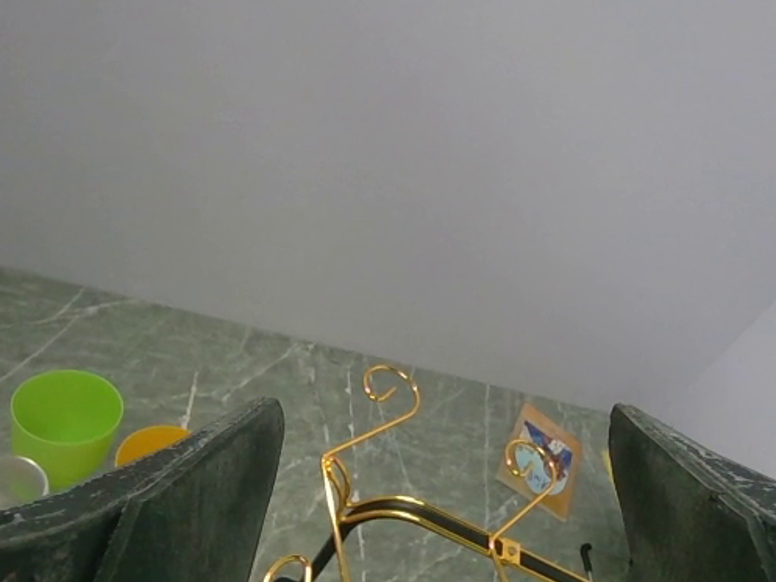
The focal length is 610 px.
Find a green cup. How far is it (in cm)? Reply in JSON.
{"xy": [64, 411], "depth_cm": 55.2}
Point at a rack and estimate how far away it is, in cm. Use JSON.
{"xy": [505, 551], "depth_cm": 47.5}
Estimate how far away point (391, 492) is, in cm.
83.1
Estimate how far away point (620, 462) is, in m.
0.142
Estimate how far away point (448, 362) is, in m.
1.067
